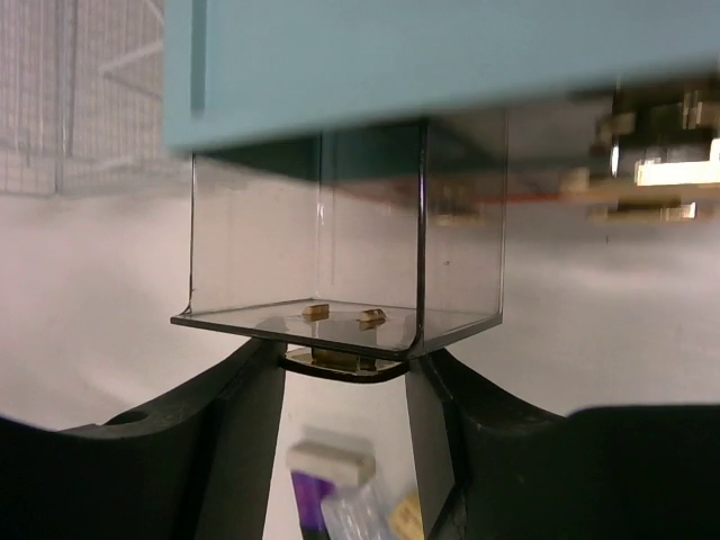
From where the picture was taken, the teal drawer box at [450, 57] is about 8.1 cm away.
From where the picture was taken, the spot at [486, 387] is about 8.9 cm away.
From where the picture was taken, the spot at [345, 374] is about 12.0 cm away.
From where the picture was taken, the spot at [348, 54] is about 9.2 cm away.
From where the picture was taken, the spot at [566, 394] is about 20.5 cm away.
